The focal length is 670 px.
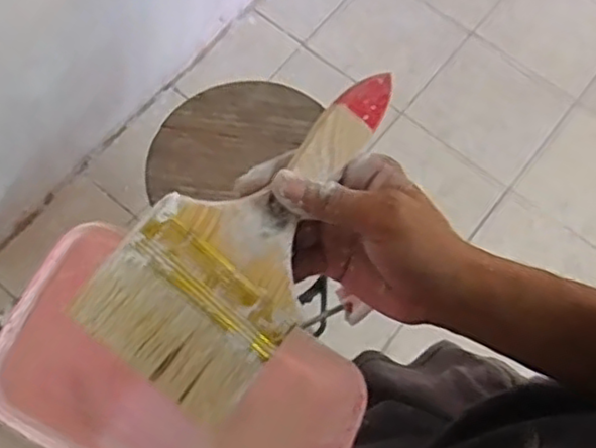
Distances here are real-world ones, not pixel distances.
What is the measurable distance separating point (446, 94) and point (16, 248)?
3.314 ft

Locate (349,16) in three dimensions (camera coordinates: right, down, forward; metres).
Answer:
(0.121, -0.502, 1.647)

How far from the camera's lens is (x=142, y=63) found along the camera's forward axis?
1454 mm

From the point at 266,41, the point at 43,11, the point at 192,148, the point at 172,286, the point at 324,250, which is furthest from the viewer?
the point at 266,41

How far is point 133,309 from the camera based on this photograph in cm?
31.4

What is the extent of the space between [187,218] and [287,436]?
194mm

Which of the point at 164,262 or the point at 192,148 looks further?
the point at 192,148

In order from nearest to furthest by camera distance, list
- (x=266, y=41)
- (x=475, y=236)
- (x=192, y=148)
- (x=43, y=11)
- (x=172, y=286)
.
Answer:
(x=172, y=286), (x=192, y=148), (x=43, y=11), (x=475, y=236), (x=266, y=41)

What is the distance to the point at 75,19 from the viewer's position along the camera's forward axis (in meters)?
1.236

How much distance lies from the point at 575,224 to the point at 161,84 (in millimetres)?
959

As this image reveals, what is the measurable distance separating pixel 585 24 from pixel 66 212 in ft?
4.294

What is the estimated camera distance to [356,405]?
360 millimetres

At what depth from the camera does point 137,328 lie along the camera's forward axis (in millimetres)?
316

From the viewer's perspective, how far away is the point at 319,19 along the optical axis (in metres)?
1.644

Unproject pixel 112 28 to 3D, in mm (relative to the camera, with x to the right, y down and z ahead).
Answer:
(-374, -391, 1330)

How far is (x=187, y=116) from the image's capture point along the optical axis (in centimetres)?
104.9

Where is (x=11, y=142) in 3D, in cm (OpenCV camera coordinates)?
(-53.2, -15.0, 121.3)

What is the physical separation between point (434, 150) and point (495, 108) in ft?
0.955

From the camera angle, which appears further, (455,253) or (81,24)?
(81,24)

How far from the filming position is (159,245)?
325 millimetres

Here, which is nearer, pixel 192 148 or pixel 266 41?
pixel 192 148

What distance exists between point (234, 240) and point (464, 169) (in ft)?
3.999

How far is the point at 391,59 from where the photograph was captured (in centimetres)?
159.4
